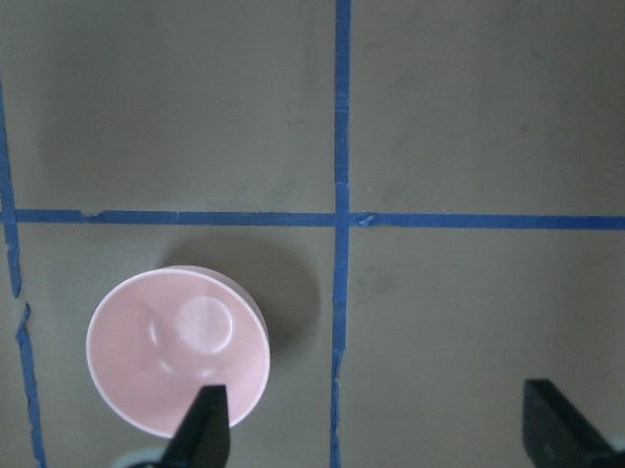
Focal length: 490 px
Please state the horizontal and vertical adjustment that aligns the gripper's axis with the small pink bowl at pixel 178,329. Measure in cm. Left 13.3cm, then down 4.7cm.
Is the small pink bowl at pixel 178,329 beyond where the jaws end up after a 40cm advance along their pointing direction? No.
